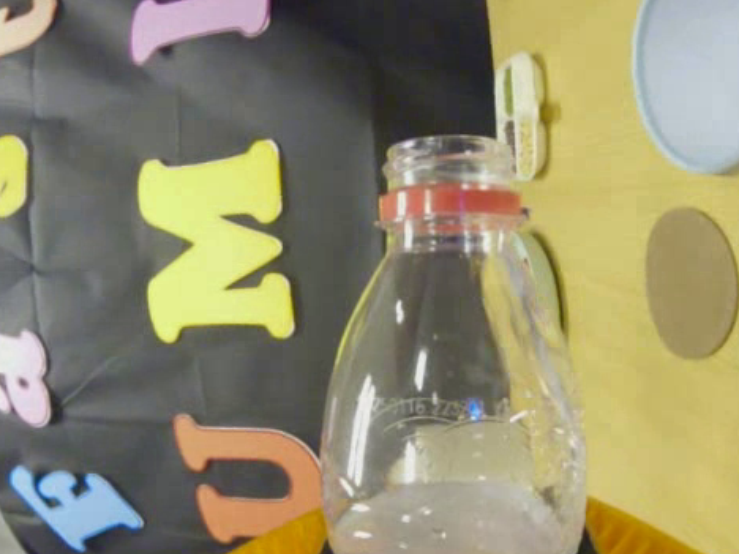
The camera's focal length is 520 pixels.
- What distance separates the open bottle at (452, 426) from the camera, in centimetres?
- Maybe 9.2 centimetres.
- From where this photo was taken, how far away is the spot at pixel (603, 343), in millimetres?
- Close to 394 millimetres.
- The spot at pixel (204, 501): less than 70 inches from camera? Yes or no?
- yes
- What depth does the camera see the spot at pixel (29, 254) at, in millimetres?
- Its depth is about 940 millimetres.
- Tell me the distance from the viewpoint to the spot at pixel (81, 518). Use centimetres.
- Estimated at 100.7 centimetres.
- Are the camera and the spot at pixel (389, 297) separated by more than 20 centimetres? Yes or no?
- no
